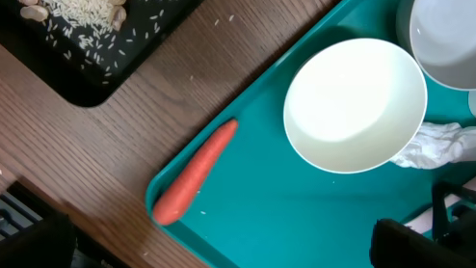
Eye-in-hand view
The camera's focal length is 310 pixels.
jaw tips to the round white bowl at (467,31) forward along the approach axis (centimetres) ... 21.7
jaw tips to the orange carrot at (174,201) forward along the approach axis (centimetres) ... 17.6
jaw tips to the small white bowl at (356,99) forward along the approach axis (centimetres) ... 20.7
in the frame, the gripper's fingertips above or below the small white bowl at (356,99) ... below
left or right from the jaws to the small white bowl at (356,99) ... right
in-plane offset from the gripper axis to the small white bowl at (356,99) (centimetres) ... right by 12.7 / down by 4.3
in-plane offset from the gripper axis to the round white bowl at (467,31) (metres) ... right by 0.221 / up by 0.020
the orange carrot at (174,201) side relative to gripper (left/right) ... left
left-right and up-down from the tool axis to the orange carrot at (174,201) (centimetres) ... left by 4.9 / down by 14.1
